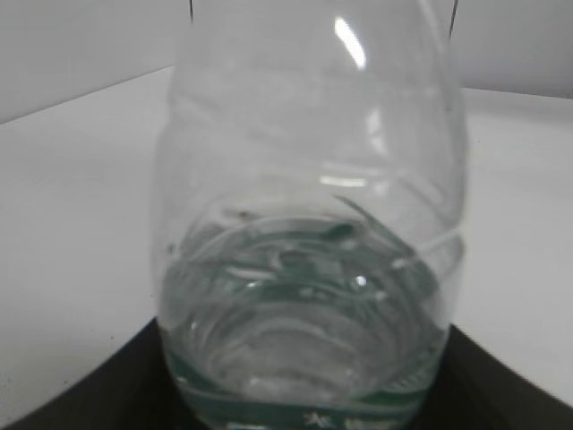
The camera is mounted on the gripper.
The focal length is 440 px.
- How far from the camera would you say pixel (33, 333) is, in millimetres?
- 185 mm or so.
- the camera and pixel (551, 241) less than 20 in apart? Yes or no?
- Yes.
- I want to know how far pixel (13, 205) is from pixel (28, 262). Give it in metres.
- My estimate is 0.070 m.
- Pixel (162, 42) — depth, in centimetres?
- The depth is 63.3 cm.
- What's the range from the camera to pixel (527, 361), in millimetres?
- Its depth is about 182 mm.
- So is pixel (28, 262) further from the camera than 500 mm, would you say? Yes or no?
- No.
